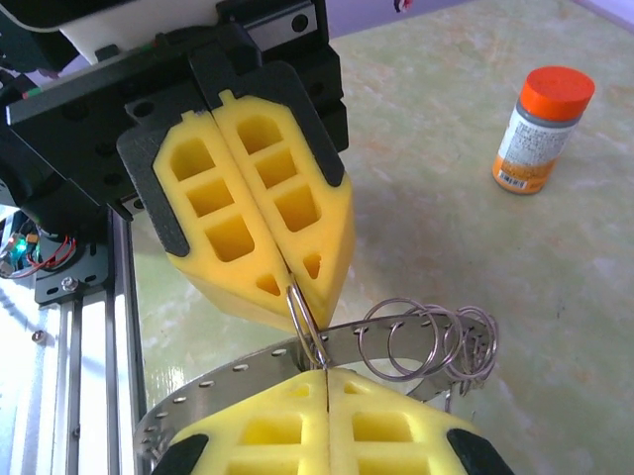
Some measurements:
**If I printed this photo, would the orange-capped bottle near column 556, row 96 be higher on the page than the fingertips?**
Yes.

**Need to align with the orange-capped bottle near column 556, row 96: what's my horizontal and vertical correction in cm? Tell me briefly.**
Roughly 18.4 cm right and 4.8 cm up.

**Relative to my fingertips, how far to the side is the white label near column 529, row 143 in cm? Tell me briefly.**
Maybe 18.1 cm right.

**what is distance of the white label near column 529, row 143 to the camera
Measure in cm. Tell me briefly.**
Estimated at 33.4 cm.

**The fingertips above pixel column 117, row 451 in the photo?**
Yes.

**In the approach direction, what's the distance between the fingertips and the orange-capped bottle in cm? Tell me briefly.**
About 25.1 cm.

